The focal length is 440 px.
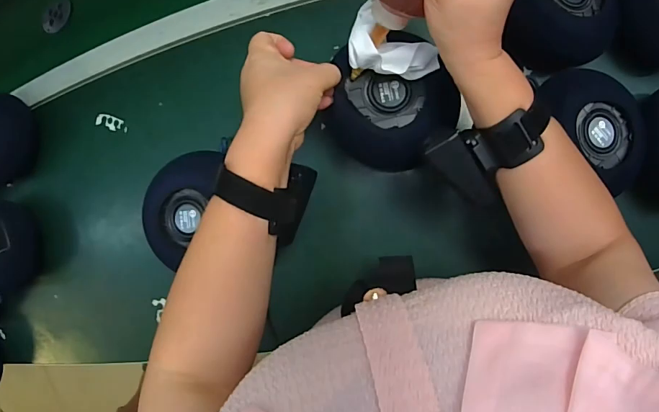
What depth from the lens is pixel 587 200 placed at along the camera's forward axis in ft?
0.970

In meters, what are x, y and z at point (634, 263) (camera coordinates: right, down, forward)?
(0.224, 0.042, 0.267)

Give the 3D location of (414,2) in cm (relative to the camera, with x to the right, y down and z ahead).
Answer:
(6.0, -14.0, 27.9)

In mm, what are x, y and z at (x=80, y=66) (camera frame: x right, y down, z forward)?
(-347, -197, 527)

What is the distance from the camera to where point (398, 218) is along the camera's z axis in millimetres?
486

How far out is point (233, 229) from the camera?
12.04 inches

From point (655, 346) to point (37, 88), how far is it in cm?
74.1

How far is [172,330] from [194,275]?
4.3cm

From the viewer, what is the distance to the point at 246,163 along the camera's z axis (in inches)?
12.36

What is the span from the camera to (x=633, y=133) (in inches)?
14.12

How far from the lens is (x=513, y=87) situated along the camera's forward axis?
0.946 feet

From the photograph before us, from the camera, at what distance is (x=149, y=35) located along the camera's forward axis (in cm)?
50.6

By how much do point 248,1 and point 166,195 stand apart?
0.821ft

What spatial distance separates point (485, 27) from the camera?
10.48 inches

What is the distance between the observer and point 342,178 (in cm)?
50.3
